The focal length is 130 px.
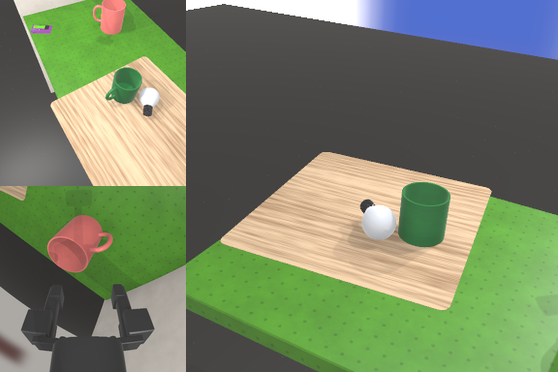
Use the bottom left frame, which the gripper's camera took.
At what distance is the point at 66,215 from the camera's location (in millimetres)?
286

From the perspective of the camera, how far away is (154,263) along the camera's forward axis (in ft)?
1.018

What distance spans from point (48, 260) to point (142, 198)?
5.043 feet

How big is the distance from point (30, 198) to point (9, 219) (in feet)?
0.481

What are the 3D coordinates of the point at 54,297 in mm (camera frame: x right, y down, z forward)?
(-39, 19, 123)

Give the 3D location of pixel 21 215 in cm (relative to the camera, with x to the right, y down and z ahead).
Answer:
(-22.4, -20.4, 32.0)

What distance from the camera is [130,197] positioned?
210 mm

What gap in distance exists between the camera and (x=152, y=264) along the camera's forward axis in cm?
31.5

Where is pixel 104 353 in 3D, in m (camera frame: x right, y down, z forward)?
(0.007, 0.044, 0.066)

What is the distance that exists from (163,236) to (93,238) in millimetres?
160

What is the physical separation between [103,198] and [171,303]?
10.96 inches

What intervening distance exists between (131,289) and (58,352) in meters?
0.384

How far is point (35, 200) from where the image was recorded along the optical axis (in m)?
0.271

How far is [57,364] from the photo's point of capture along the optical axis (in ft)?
0.200

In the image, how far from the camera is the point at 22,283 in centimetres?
251.4

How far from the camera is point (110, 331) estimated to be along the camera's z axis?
0.369m

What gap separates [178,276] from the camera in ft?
0.903
